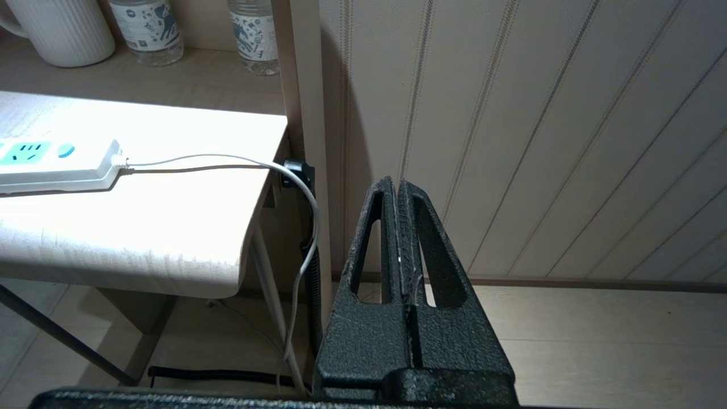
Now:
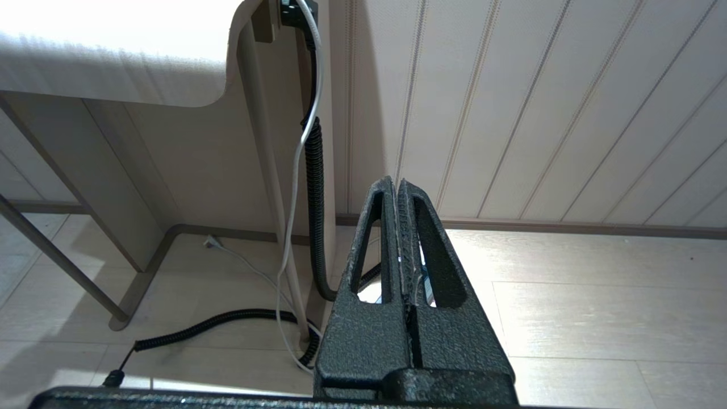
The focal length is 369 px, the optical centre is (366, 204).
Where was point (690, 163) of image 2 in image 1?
[664, 231]
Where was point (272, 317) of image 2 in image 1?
[271, 381]
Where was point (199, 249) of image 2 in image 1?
[201, 308]
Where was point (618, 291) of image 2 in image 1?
[599, 348]
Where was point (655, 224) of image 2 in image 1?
[635, 279]
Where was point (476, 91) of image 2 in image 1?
[463, 176]
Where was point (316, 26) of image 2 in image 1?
[311, 193]
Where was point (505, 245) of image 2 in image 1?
[492, 301]
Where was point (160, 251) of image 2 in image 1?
[164, 312]
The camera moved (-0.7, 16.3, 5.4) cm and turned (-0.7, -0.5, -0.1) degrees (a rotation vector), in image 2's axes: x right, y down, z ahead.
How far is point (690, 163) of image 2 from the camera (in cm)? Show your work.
In image 1: (664, 231)
Lens distortion: small
With the camera's turn undone = (664, 231) rotated by (0.7, 0.5, 0.1) degrees = (669, 227)
Parallax in y = 227 - 163 = 64 px
Pixels from centre = 227 - 204 = 23 px
Depth = (focal length · move down - pixels from centre · move ahead) / parallax = (369 · 16.3 - 23 · 5.4) / 64 = (6014.7 - 124.2) / 64 = 5890.5 / 64 = 92.0 cm
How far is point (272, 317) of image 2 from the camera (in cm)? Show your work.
In image 1: (271, 381)
Lens distortion: small
With the camera's turn undone = (271, 381) rotated by (0.7, 0.5, 0.1) degrees = (275, 375)
Parallax in y = 375 - 317 = 58 px
Pixels from centre = 375 - 204 = 171 px
Depth = (focal length · move down - pixels from centre · move ahead) / parallax = (369 · 16.3 - 171 · 5.4) / 58 = (6014.7 - 923.4) / 58 = 5091.3 / 58 = 87.8 cm
